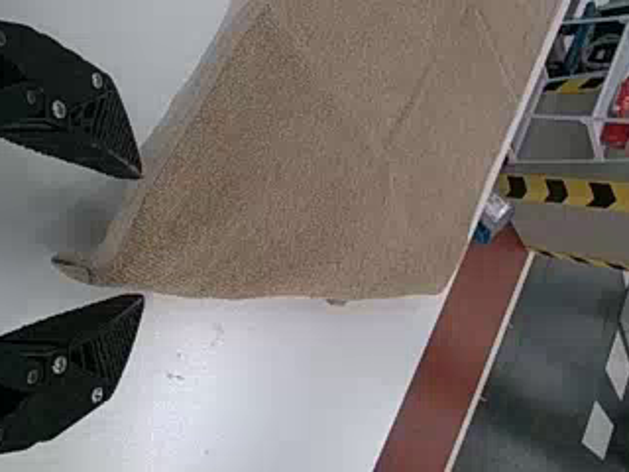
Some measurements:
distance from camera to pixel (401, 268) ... 37 cm
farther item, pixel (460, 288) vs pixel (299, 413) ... pixel (460, 288)
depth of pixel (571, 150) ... 214 cm
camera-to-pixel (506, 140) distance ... 50 cm
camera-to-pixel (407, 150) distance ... 36 cm
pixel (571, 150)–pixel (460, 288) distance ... 86 cm
